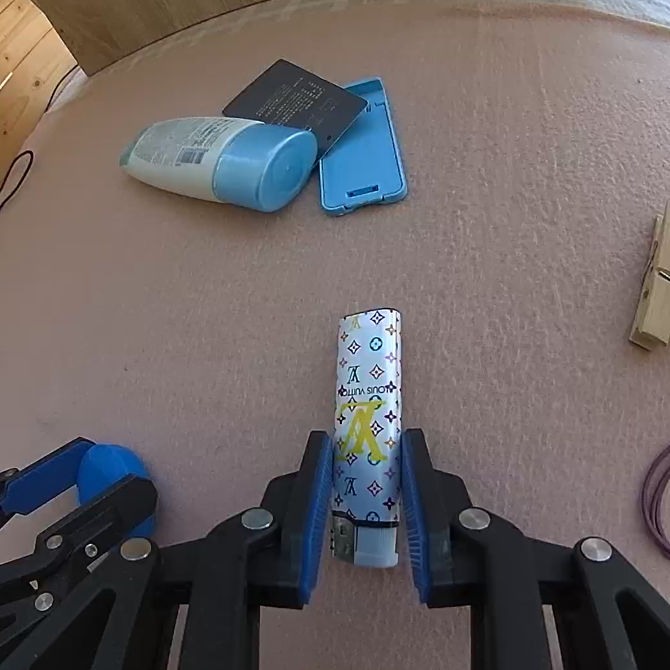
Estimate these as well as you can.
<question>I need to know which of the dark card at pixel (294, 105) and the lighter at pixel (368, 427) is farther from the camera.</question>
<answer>dark card</answer>
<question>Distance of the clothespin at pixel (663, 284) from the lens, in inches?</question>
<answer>4.2</answer>
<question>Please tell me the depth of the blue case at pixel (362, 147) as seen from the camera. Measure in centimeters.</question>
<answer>16.2</answer>
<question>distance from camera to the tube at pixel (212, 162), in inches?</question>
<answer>6.0</answer>
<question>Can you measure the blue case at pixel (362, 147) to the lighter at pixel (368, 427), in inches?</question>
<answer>4.7</answer>
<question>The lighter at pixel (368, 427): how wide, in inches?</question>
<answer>0.8</answer>
